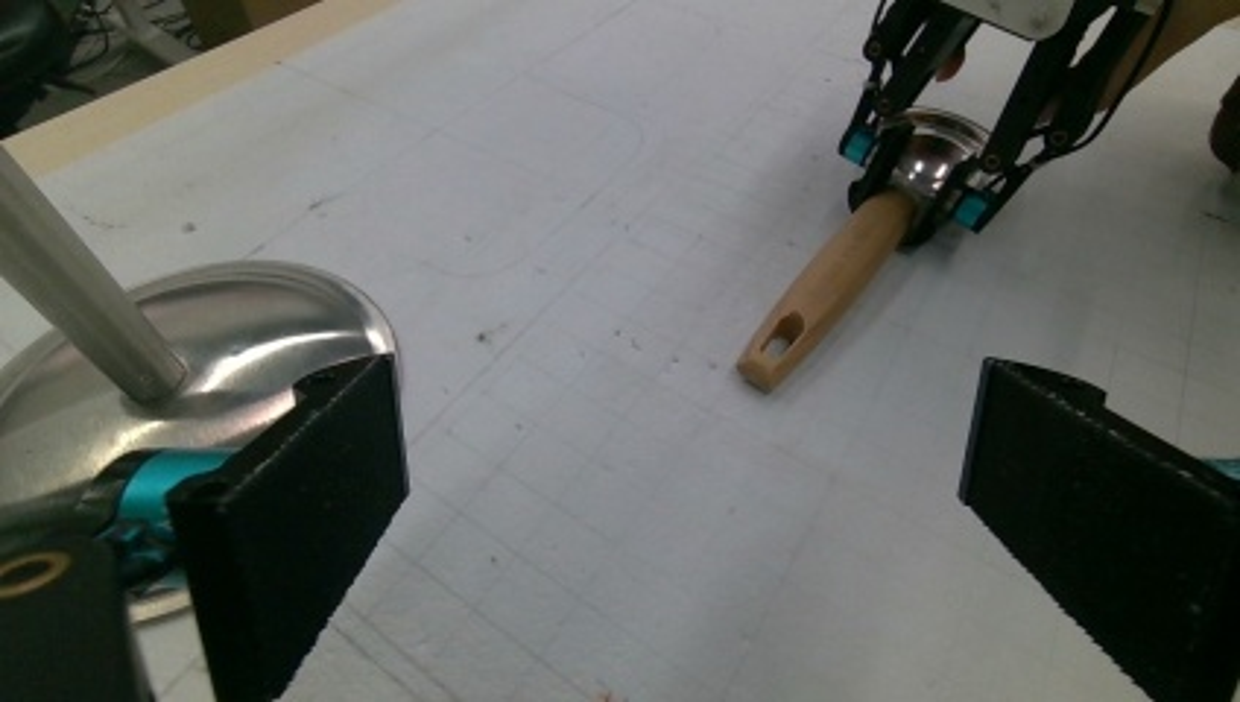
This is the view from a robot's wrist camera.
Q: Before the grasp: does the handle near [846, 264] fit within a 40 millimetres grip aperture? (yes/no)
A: Yes.
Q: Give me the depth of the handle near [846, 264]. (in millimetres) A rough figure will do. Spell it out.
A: Two hundred forty-nine millimetres.
